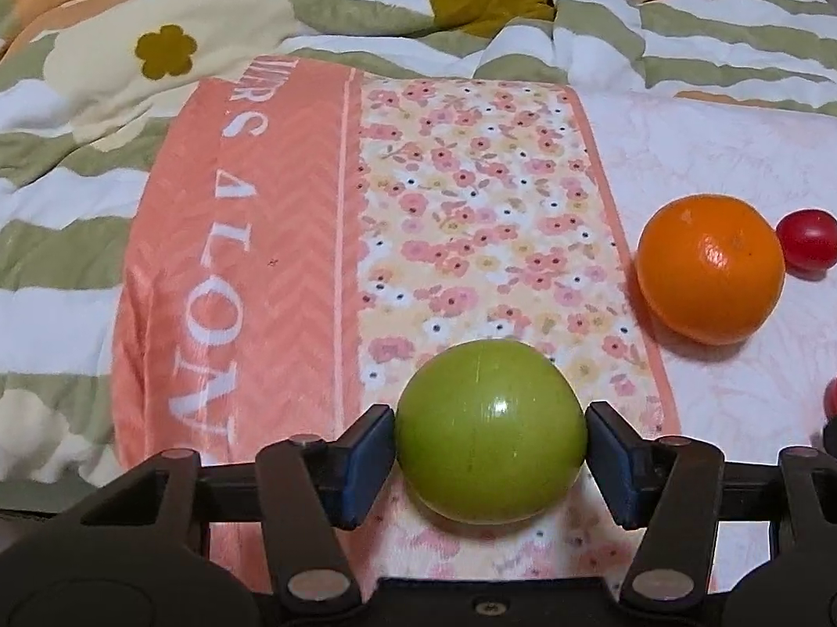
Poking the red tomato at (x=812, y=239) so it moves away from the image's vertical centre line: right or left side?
left
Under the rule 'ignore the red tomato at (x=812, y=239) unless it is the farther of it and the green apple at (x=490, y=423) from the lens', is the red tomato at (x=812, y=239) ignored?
no
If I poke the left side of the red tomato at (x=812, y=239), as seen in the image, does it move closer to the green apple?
no
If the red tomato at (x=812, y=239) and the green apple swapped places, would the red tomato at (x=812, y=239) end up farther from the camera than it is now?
no
